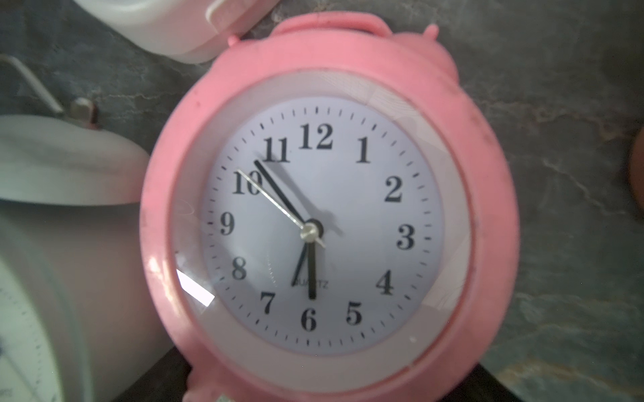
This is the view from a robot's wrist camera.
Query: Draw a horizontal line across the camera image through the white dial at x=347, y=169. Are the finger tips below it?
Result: yes
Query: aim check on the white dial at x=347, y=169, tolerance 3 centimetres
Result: no
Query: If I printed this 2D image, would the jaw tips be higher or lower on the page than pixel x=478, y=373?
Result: higher
